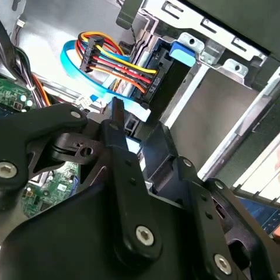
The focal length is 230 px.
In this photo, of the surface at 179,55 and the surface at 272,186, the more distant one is the surface at 272,186.
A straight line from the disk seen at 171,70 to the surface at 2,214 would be five inches long.
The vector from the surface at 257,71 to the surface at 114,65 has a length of four inches.
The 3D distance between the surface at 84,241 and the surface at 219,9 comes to five inches.
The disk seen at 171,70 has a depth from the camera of six inches.
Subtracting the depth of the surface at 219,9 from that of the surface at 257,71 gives one inch.
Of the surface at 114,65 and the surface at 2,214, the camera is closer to the surface at 2,214.
